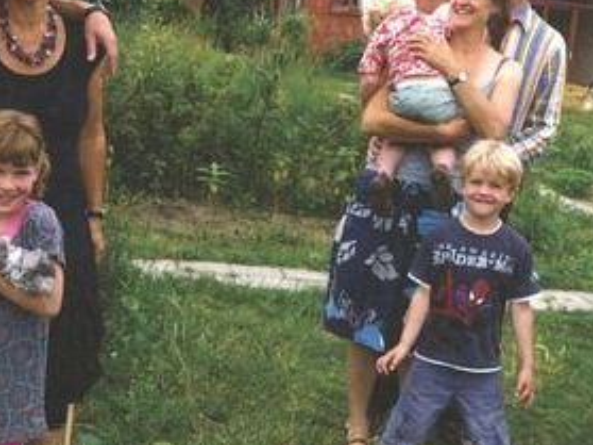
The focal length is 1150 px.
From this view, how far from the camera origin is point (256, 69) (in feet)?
29.4

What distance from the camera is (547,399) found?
530cm

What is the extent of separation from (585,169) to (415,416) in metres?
10.2

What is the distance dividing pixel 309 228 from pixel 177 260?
1.58 metres

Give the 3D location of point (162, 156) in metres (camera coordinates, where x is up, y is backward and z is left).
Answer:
(0.48, -8.58, 0.98)

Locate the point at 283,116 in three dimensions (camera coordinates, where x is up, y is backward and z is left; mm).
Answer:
(806, -8784, 93)

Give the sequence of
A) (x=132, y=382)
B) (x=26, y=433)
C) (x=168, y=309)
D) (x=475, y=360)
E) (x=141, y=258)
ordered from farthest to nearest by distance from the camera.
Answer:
1. (x=141, y=258)
2. (x=168, y=309)
3. (x=132, y=382)
4. (x=475, y=360)
5. (x=26, y=433)

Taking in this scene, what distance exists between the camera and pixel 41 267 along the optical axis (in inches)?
115

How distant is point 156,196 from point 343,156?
142 cm

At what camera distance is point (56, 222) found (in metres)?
3.03

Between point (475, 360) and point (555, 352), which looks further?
point (555, 352)

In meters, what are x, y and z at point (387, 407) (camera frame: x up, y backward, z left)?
(-0.76, -4.71, -0.37)

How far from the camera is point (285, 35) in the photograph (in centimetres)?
1003

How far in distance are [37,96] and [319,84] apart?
6.77 meters

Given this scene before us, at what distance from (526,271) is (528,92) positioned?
684 mm

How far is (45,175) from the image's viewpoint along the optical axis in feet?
10.0

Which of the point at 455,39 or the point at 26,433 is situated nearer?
the point at 26,433

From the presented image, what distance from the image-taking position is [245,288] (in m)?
6.53

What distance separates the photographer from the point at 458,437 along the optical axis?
4610 mm

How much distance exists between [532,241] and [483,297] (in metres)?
5.06

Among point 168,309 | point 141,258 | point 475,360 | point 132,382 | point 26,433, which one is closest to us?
point 26,433

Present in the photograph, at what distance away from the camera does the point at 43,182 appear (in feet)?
10.1

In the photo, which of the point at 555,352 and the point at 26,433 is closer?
the point at 26,433
